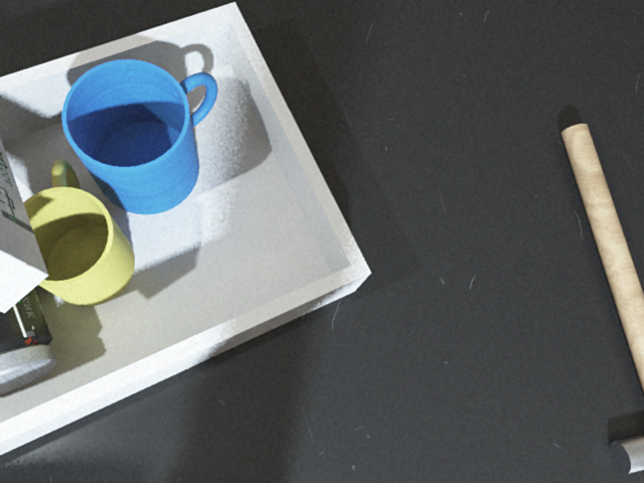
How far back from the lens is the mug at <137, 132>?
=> approx. 536 millimeters
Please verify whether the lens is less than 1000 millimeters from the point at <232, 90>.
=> yes
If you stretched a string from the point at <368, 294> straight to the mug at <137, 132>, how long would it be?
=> approx. 255 millimeters
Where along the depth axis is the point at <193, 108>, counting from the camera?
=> approx. 554 millimeters
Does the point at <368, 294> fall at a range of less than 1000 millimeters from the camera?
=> yes
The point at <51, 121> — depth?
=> approx. 525 millimeters
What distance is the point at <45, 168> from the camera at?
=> approx. 521 millimeters
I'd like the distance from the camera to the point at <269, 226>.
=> approx. 531 millimeters
